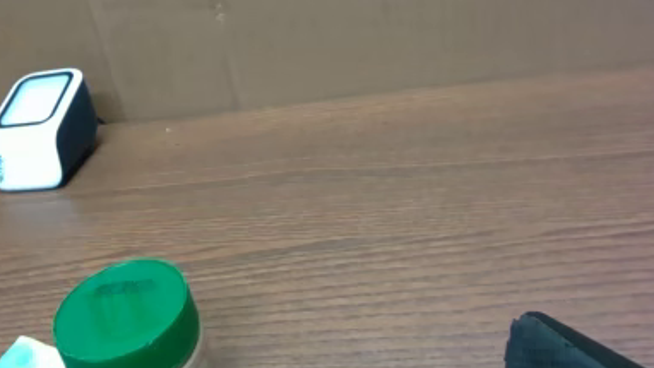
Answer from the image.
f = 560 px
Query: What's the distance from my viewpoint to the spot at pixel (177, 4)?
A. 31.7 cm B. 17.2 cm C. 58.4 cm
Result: C
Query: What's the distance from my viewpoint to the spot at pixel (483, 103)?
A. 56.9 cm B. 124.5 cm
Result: A
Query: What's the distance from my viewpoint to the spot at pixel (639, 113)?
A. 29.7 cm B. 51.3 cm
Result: B
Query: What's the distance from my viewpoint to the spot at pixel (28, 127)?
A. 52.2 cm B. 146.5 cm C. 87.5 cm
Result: A
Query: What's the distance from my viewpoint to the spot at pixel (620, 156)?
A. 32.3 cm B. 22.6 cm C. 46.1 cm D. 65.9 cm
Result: C
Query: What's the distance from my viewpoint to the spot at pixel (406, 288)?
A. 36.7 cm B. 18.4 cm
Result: A
